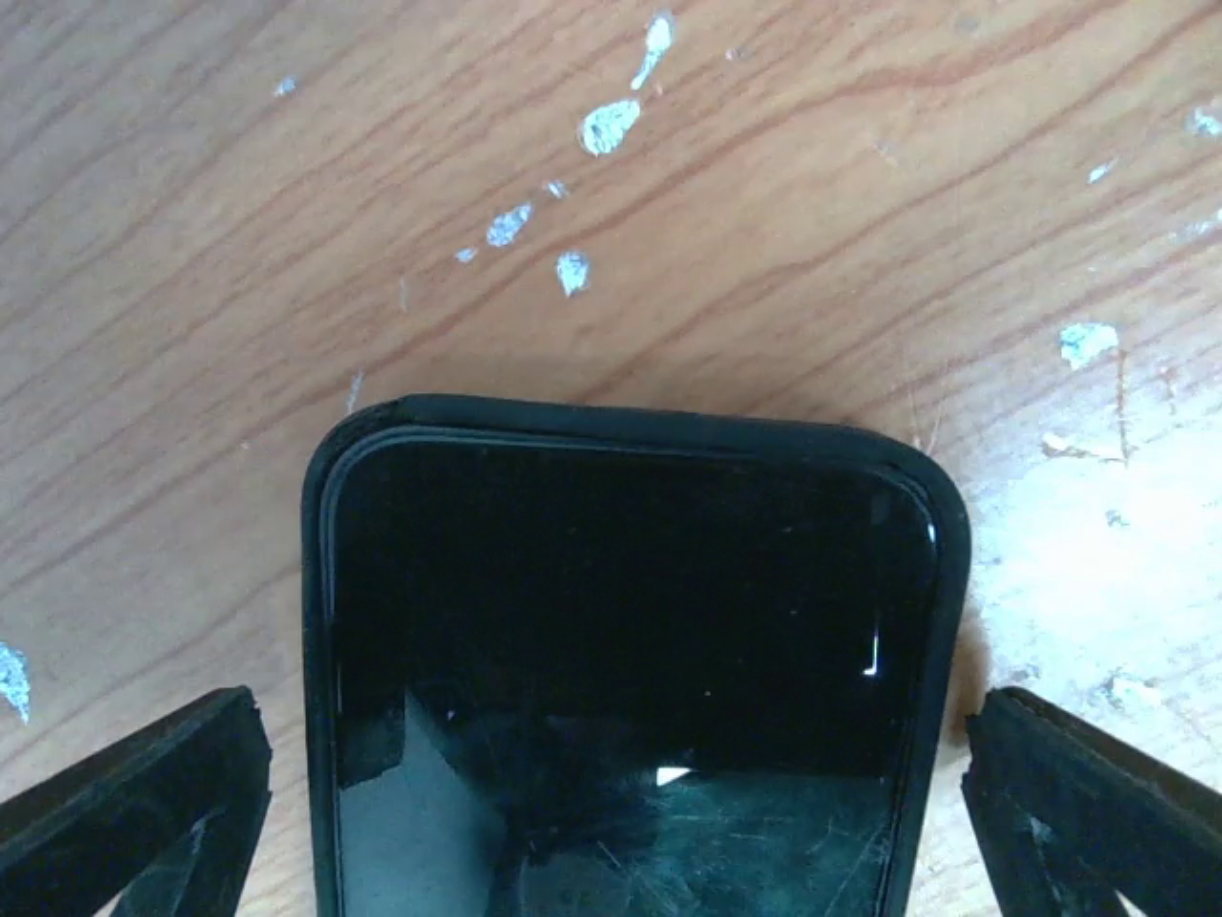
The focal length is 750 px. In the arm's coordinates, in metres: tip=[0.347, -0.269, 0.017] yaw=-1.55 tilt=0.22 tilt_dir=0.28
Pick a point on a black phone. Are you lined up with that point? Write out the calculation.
Black phone: at (631, 650)
Spot straight below the gripper: (615, 734)
Gap right in the image ≈ 0.001 m
Gap up in the image ≈ 0.015 m
Image right, in the arm's axes = (cos(yaw), sin(yaw)) = (cos(-1.55), sin(-1.55)) = (0.021, -1.000)
Image up, in the arm's axes = (-sin(yaw), cos(yaw)) = (1.000, 0.021)
Move = gap right * image right + gap up * image up = 0.001 * (0.021, -1.000) + 0.015 * (1.000, 0.021) = (0.015, -0.001) m
New position = tip + move = (0.347, -0.269) + (0.015, -0.001) = (0.362, -0.270) m
Distance to move = sqrt(0.015^2 + (-0.001)^2) = 0.015 m
Lined up (within 0.02 m)? 0.015 < 0.02, so yes
